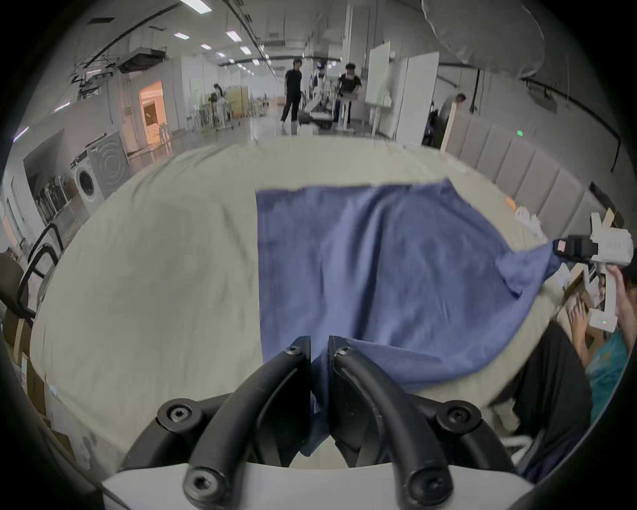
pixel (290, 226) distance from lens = 31.6cm
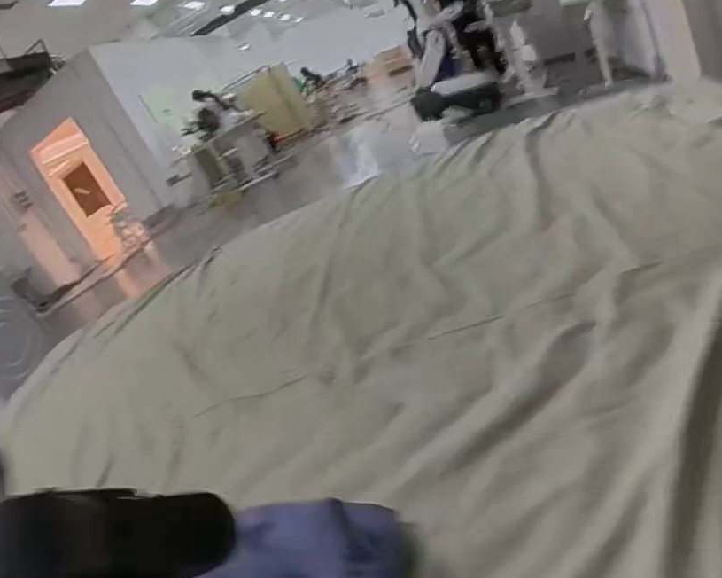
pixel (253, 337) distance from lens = 64.3cm
